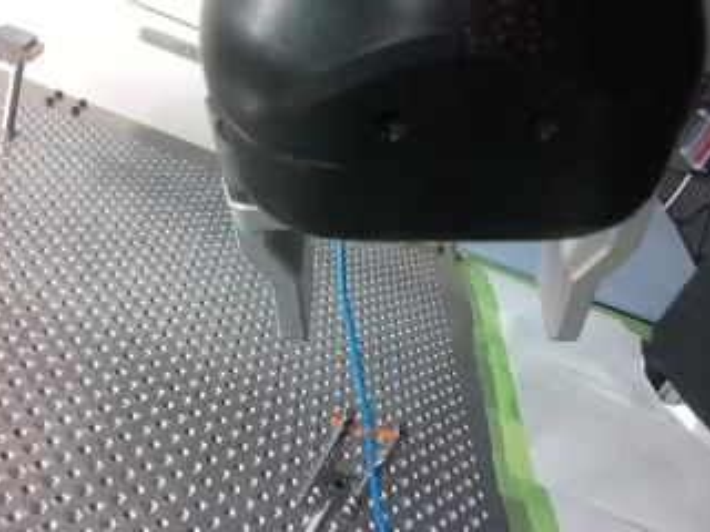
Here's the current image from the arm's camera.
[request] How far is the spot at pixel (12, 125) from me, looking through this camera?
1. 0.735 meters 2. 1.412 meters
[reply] 1. 0.735 meters
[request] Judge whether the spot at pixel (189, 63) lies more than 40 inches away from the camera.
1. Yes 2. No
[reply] 1. Yes
